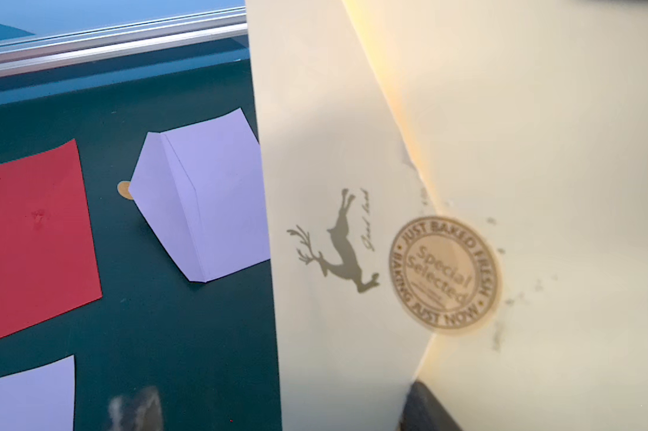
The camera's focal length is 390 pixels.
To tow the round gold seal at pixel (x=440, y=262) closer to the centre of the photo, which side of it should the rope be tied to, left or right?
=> left
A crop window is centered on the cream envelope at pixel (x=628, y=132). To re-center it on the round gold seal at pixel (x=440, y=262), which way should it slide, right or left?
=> left
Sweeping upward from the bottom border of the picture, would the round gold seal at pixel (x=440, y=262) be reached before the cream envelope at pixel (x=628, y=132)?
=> yes
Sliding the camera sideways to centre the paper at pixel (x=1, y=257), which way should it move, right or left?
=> left
